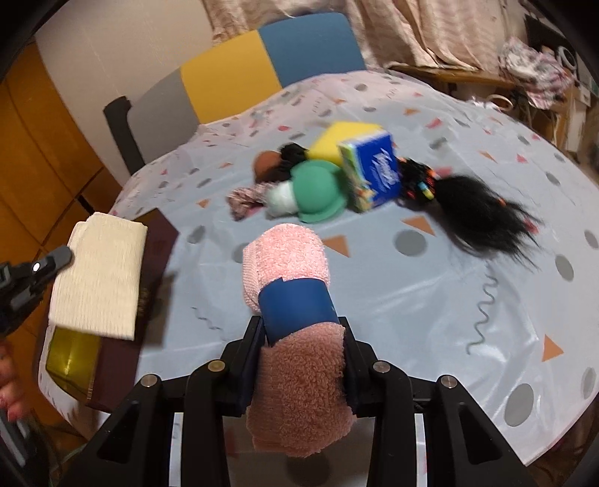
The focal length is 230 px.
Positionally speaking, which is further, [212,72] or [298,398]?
[212,72]

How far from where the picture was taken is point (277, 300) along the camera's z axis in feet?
0.342

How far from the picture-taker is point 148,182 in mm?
575

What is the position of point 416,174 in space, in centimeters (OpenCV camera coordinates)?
(11.6, -8.6, 19.2)

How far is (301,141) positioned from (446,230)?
30.7 centimetres

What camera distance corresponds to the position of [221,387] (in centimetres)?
6.9

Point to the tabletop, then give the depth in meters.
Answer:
(412, 285), 0.167 meters

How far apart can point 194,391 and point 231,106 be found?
1022 millimetres

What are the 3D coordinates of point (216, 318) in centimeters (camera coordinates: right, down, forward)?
(-7.6, 5.3, 20.3)

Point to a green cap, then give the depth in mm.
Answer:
[318,191], 233 mm

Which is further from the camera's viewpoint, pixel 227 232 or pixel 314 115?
pixel 314 115

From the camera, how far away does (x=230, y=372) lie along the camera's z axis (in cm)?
7.5

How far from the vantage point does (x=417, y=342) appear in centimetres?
13.8

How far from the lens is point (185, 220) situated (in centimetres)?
33.4

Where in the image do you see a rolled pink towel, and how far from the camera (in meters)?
(288, 259), 0.117 meters

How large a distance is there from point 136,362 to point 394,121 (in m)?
0.534

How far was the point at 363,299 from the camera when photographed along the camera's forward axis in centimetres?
17.4

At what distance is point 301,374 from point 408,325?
0.337 feet

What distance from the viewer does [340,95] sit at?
1.416ft

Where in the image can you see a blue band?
[296, 304]

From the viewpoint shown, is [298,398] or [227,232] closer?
[298,398]
